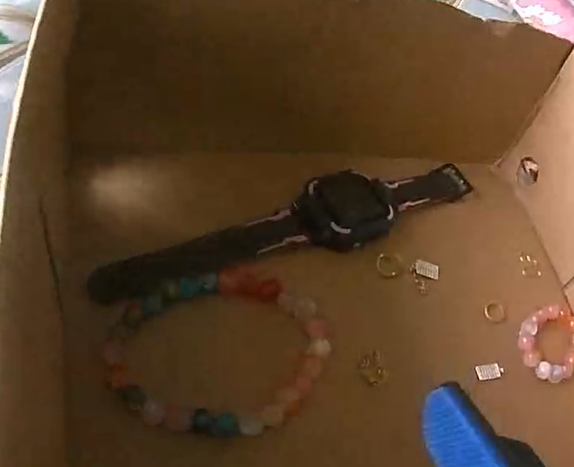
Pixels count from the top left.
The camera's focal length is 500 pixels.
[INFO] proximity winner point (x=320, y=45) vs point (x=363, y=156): Point (x=320, y=45).
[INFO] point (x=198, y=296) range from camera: 21cm.
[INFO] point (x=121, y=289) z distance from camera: 20cm.
